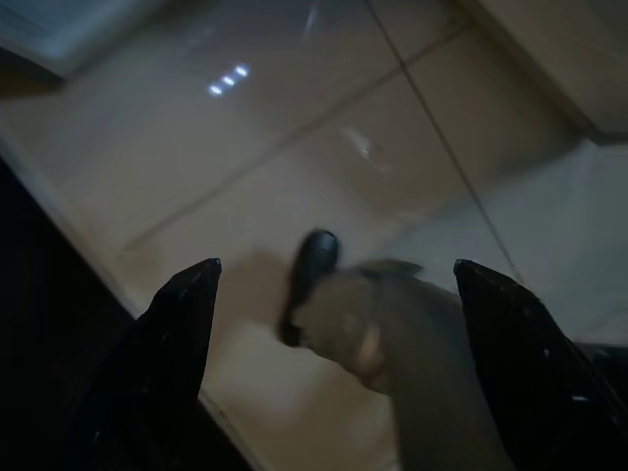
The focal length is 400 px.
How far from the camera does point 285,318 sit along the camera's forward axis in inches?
25.17

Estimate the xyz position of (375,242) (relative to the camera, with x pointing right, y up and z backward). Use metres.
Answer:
(0.092, -0.016, -0.637)

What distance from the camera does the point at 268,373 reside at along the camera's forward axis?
0.643 m

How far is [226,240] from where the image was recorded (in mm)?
614

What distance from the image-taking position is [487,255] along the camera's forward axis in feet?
2.197

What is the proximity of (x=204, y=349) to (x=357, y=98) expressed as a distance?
0.573 meters

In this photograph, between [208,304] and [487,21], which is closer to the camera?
[208,304]

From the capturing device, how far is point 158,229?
60.4cm

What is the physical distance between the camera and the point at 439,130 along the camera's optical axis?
63.8cm

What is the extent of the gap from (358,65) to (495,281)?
0.578 metres

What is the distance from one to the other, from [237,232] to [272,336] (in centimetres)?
17.5

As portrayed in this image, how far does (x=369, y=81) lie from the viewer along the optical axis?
612 millimetres

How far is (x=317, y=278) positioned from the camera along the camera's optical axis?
0.623 metres

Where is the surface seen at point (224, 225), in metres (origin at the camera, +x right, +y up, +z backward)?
(-0.142, 0.012, -0.613)

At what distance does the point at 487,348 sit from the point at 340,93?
56.8 cm

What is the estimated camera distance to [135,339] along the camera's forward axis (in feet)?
0.249

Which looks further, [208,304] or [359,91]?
[359,91]

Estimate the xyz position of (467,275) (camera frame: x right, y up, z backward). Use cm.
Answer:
(4.0, -1.1, -10.7)

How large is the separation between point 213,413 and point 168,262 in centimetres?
25.2

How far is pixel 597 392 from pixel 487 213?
0.646m
